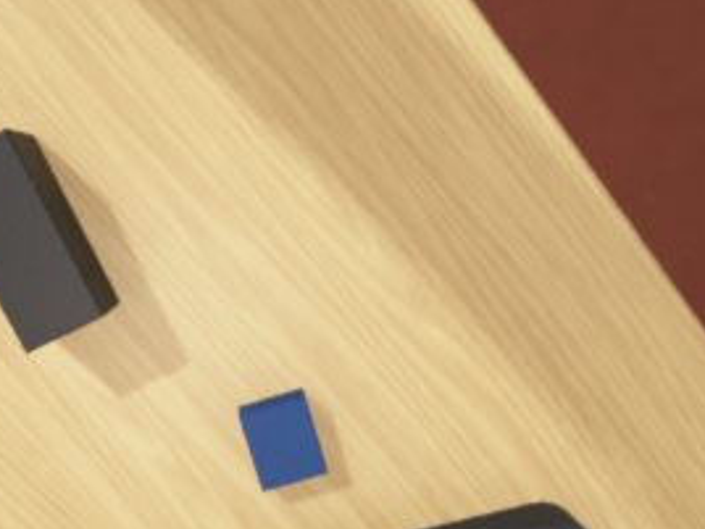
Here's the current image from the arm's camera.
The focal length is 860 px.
Estimate how far the block near (282, 440) lies from the surface at (611, 222) in the physical scene. [cm] A rough figure will do.
=> 14
For this image, determine the depth of the block near (282, 440). [cm] A rough figure will do.
=> 29
What's the depth of the surface at (611, 222) in this frame? [cm] A rough figure will do.
=> 31
Is the camera more than 60cm away from the surface at (701, 448)?
=> no
